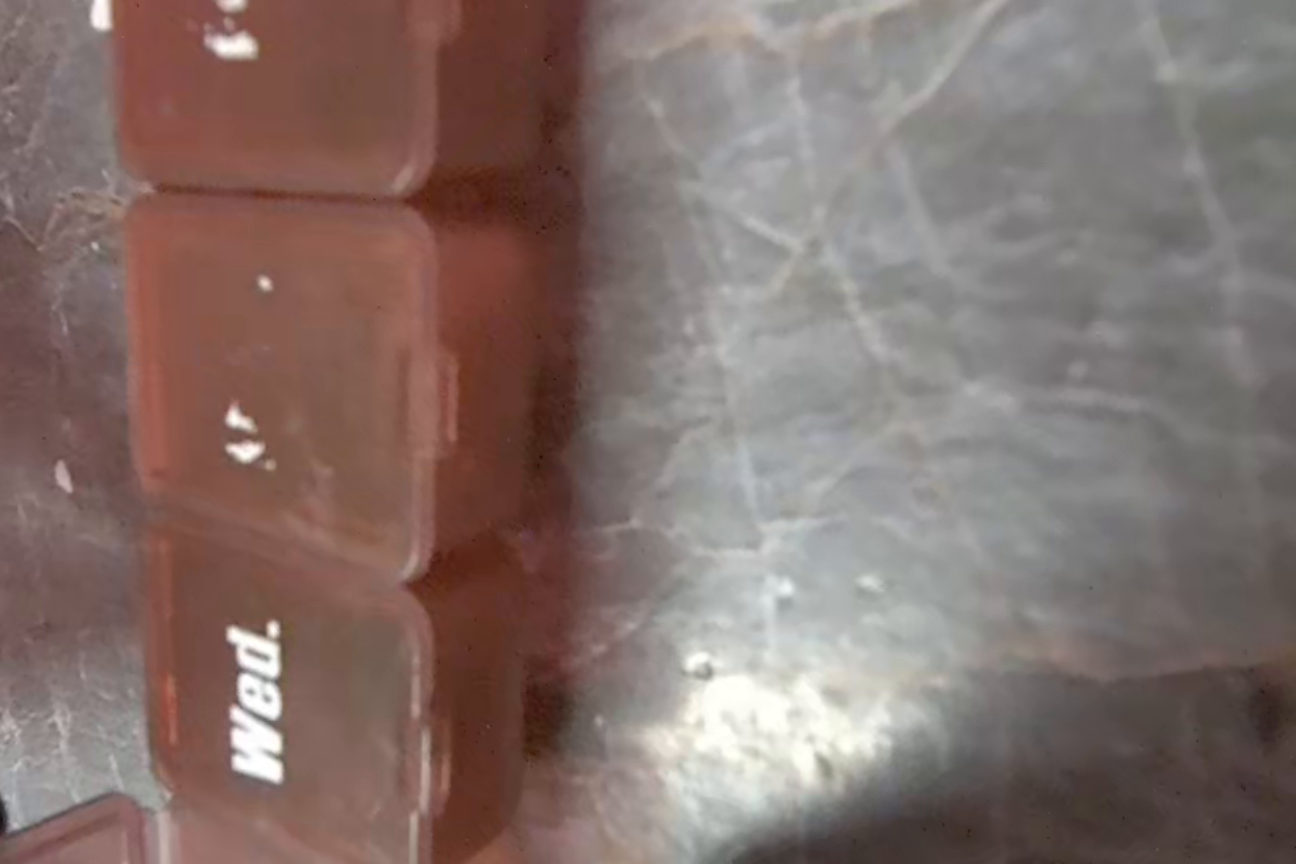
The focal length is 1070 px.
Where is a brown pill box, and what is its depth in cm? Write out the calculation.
Pixel: (330, 330)
Edge pixels: (314, 552), (336, 204)
Apparent span = √((336 − 314)² + (552 − 204)²) = 349 px
Actual span ≈ 2.7 cm
Distance = focal length × actual span ÷ apparent span = 1070 × 2.7 ÷ 349 = 8.3 cm
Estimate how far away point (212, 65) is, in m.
0.088
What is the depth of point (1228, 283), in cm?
6.9
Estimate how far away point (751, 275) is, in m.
0.089
